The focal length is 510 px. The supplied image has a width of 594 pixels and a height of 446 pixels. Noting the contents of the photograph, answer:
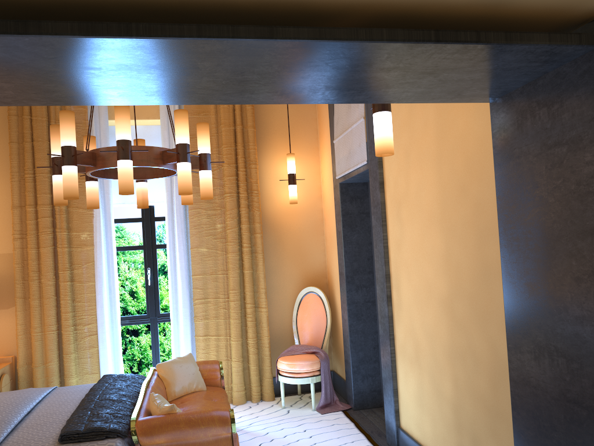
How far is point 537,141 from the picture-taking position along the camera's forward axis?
1803 millimetres

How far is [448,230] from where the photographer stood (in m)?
2.93

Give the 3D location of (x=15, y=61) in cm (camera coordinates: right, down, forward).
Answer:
(-74, -45, 135)

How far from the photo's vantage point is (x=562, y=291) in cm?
172

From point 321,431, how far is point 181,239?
2304 mm

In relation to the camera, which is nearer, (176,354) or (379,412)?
(379,412)

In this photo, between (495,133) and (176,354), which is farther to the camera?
(176,354)

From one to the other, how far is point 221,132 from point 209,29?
4.12m

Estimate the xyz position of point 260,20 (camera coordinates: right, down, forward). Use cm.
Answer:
(-10, -58, 140)

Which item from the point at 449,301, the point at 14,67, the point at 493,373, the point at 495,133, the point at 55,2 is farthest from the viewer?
the point at 449,301

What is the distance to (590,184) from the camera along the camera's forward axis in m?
1.57

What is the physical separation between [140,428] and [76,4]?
2.49m

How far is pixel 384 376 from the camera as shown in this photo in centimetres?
398

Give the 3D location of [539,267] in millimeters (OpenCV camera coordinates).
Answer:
(863, 119, 1828)

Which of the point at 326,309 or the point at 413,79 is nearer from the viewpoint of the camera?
the point at 413,79

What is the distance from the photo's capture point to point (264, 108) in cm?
563

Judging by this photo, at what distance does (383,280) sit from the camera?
3886 mm

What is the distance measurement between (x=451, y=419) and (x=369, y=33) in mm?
2432

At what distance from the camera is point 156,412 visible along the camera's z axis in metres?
3.18

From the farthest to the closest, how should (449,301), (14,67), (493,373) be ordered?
(449,301) > (493,373) > (14,67)

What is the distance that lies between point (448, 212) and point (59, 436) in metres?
2.55

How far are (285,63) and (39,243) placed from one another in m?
4.31

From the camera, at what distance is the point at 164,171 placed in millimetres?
3756
